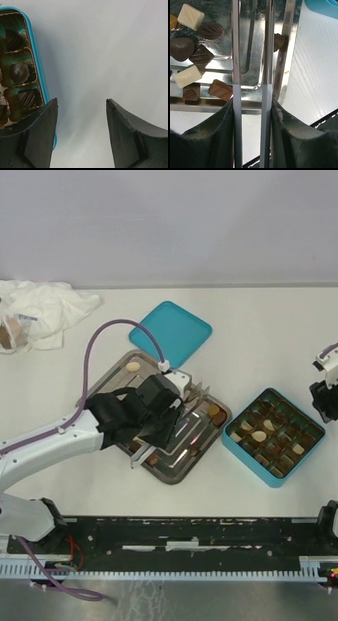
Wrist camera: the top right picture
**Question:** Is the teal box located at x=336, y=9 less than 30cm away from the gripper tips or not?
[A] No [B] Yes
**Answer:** B

